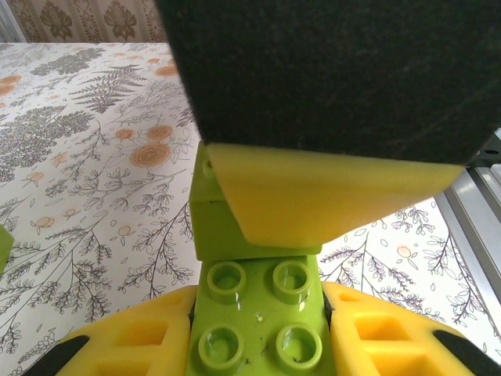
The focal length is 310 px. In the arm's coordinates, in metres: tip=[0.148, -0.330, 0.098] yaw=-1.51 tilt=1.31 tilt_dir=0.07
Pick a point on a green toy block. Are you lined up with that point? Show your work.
Green toy block: pixel (257, 314)
Going straight down, the gripper lands at: (259, 300)
Error right in the image ≈ 0.001 m
Error up in the image ≈ -0.014 m
Image right, in the arm's axes = (cos(yaw), sin(yaw)) = (cos(-1.51), sin(-1.51)) = (0.061, -0.998)
Image up, in the arm's axes = (-sin(yaw), cos(yaw)) = (0.998, 0.061)
Move = error right × image right + error up × image up = 0.001 × (0.061, -0.998) + (-0.014) × (0.998, 0.061) = (-0.014, -0.002) m
Goal = tip + move = (0.148, -0.330) + (-0.014, -0.002) = (0.134, -0.332) m
Length of the move = √((-0.014)² + (-0.002)²) = 0.014 m
Lined up (within 0.02 m)? 0.014 < 0.02, so yes
